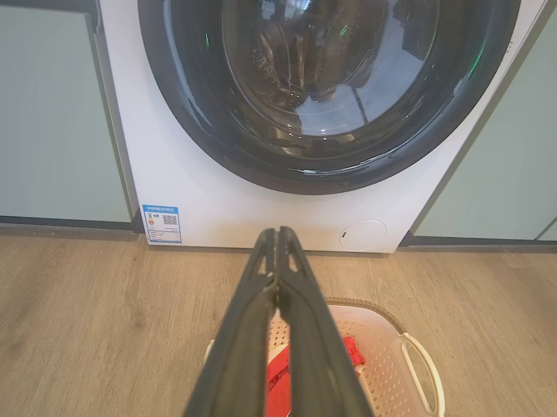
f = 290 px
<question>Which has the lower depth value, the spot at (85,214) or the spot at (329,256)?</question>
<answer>spot at (85,214)</answer>
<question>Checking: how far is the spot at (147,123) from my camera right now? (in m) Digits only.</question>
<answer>0.448</answer>
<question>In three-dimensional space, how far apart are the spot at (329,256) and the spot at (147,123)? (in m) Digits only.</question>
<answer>0.507</answer>
